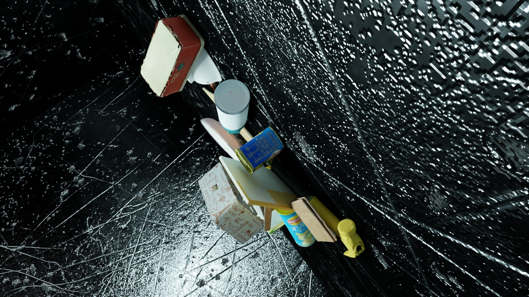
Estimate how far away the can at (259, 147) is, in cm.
77.1
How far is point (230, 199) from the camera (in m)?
0.864
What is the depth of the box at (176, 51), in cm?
80.0
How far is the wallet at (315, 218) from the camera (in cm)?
74.5
